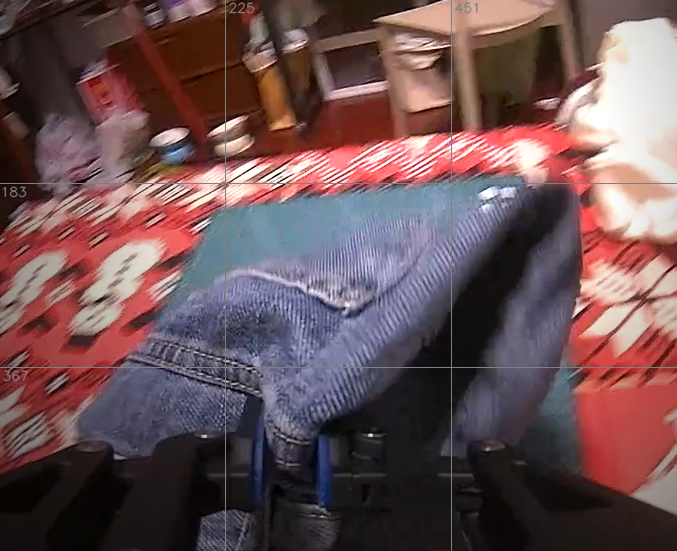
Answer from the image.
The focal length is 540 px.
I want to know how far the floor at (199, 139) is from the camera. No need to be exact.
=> 1827 mm.
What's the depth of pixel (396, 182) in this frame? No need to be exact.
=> 483 mm.
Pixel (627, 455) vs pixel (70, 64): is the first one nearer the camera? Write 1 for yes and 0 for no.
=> 1
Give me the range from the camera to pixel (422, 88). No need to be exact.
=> 1690 mm.
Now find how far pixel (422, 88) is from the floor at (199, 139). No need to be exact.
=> 799 mm.
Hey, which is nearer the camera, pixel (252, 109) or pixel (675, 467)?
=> Pixel (675, 467).
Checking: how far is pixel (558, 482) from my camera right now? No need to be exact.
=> 77 mm.
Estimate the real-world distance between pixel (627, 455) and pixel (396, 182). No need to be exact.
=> 318 mm.
